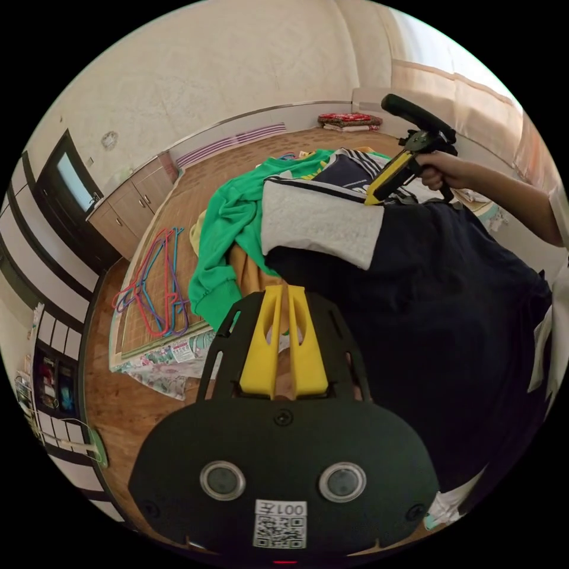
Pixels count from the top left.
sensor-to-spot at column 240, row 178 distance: 47 centimetres
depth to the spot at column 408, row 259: 20 centimetres
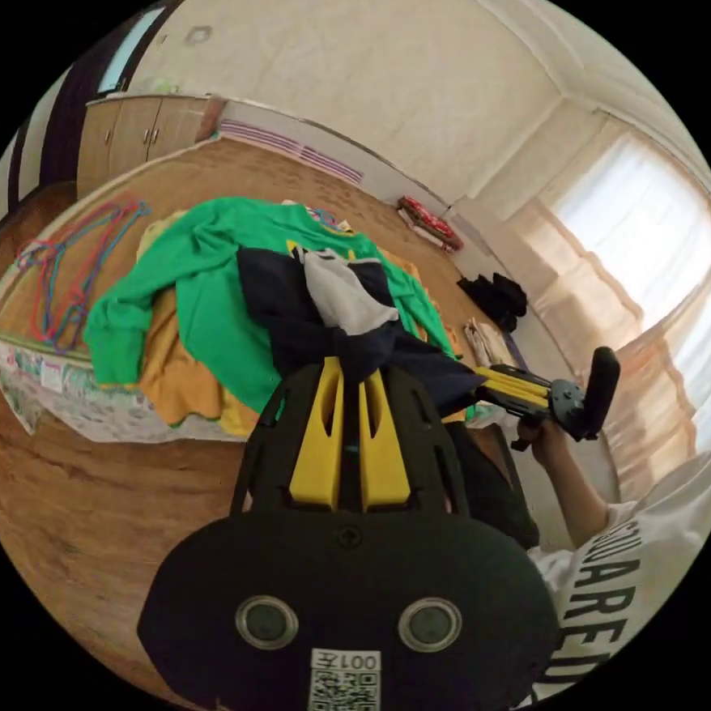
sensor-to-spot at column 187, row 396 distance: 23 centimetres
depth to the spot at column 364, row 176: 163 centimetres
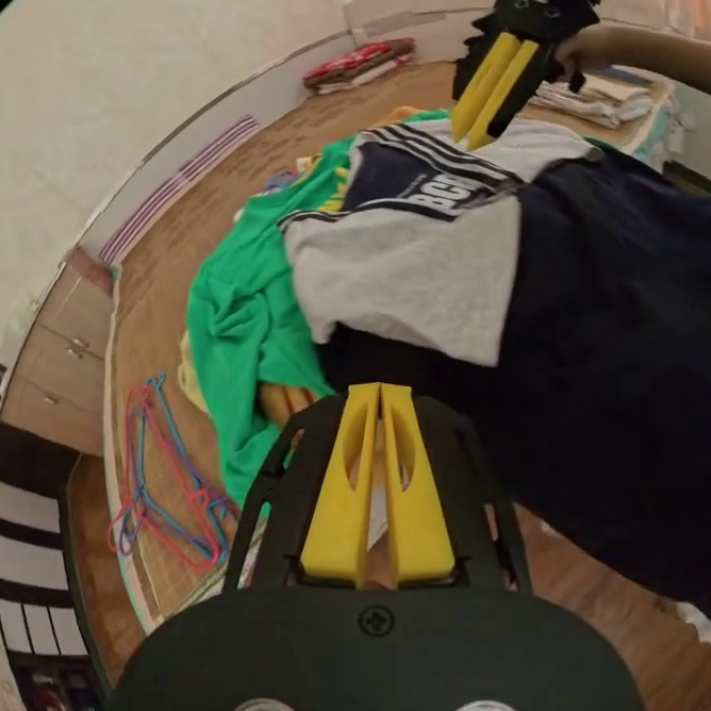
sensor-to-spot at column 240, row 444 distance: 25 centimetres
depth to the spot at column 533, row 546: 57 centimetres
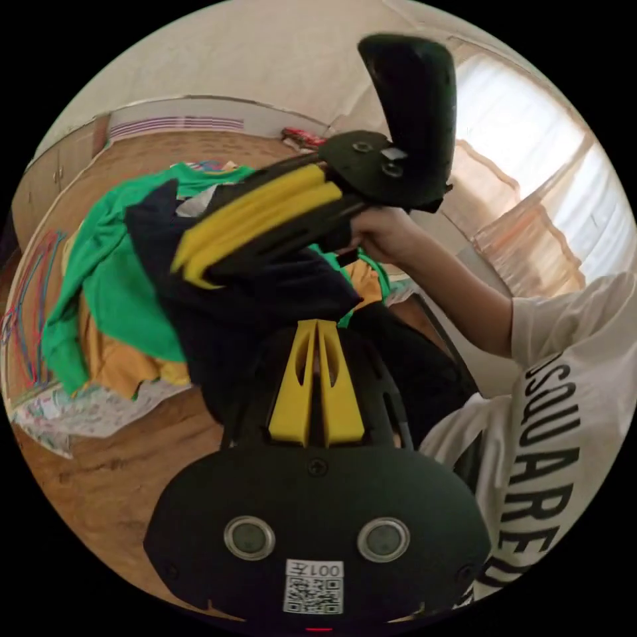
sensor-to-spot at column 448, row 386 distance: 28 centimetres
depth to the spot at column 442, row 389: 28 centimetres
